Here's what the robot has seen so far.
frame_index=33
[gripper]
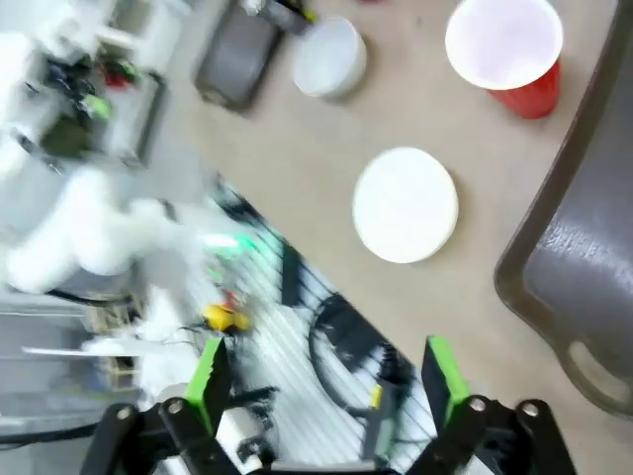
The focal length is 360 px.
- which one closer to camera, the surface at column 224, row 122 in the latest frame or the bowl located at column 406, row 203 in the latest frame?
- The bowl located at column 406, row 203 in the latest frame.
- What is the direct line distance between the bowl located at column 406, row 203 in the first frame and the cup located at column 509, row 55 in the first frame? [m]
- 0.176 m.
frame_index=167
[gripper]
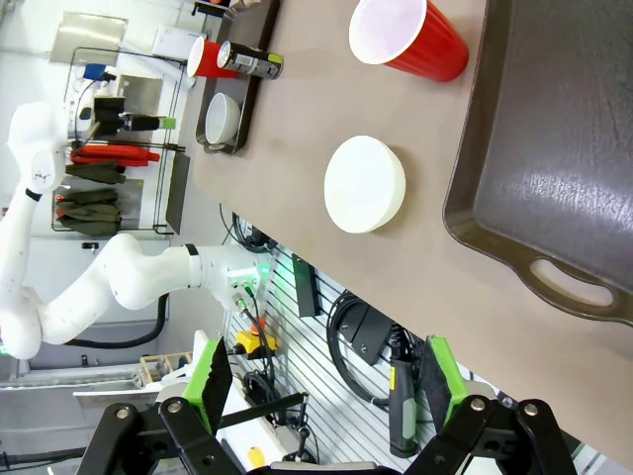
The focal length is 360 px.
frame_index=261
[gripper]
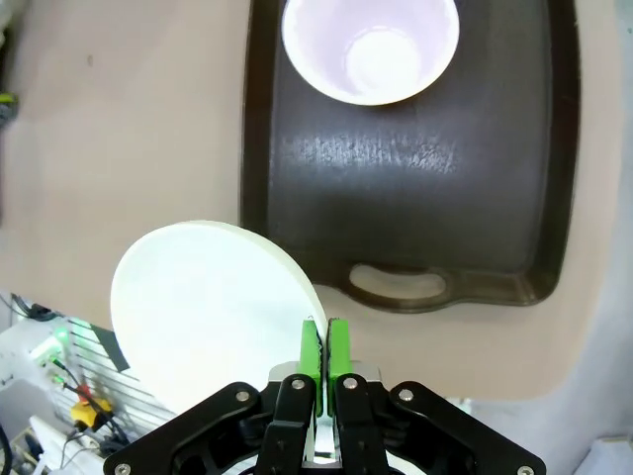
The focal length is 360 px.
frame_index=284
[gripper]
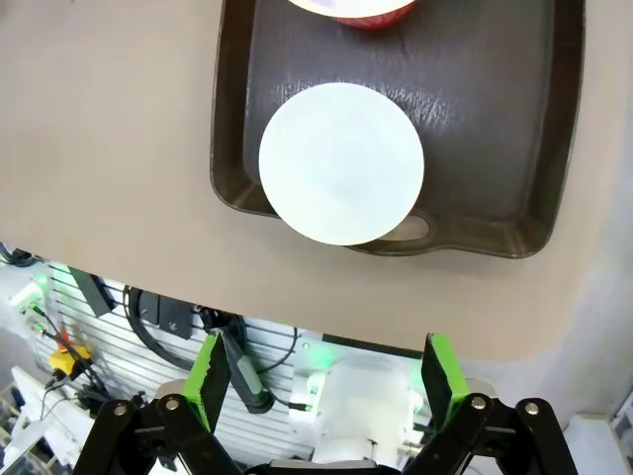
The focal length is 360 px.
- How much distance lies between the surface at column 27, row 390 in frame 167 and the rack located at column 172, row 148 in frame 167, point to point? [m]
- 2.611 m.
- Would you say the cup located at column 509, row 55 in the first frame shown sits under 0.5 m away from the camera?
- Yes.
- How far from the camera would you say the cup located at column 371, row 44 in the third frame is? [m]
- 0.268 m.
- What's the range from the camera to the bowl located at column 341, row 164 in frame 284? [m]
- 0.237 m.
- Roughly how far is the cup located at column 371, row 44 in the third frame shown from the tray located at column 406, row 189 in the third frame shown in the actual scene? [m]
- 0.128 m.
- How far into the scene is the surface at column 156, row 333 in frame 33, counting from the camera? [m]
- 1.058 m.
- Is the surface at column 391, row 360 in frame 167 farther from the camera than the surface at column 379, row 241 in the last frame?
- Yes.
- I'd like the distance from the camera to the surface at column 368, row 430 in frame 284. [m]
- 0.410 m.
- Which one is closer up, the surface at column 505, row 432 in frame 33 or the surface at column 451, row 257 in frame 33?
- The surface at column 505, row 432 in frame 33.
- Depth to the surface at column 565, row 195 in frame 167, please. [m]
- 0.263 m.
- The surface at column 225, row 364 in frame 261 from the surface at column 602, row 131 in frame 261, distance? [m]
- 0.360 m.
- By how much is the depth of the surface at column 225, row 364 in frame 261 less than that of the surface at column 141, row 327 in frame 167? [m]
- 3.168 m.
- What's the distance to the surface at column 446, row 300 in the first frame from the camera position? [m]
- 0.359 m.
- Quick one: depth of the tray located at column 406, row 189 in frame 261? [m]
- 0.297 m.
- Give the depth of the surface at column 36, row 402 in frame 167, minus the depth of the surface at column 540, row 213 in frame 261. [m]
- 1.722 m.
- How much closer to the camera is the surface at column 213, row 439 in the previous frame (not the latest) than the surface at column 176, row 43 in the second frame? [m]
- 2.334 m.
